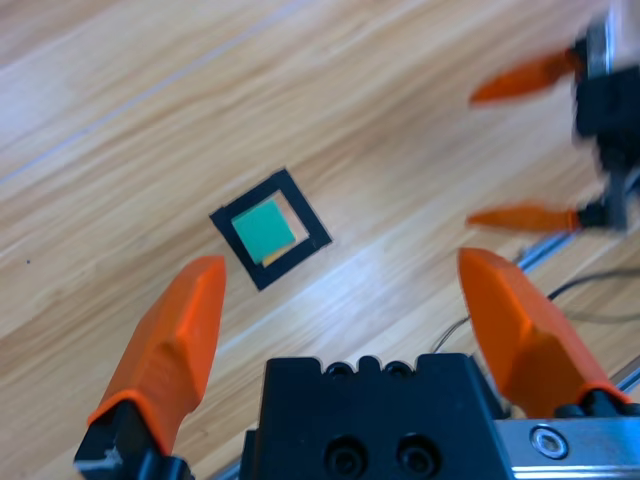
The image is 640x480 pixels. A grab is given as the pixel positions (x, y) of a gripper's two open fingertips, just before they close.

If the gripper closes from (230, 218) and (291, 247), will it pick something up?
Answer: No

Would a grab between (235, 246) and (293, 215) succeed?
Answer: Yes

